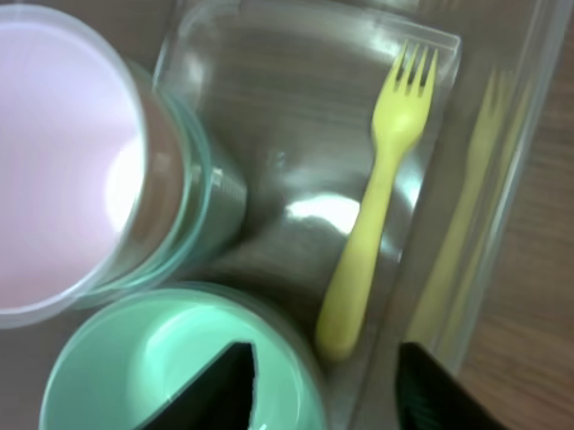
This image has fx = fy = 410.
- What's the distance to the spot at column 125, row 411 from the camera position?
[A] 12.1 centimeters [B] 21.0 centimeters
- B
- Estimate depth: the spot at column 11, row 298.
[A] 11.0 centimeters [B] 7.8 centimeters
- A
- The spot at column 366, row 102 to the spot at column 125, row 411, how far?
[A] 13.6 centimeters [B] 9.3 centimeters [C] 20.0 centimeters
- C
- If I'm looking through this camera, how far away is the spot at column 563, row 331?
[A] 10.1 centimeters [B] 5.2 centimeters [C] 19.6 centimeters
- C
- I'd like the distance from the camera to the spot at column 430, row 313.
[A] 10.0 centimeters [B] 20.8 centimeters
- B
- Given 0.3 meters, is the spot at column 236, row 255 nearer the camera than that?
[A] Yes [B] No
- A
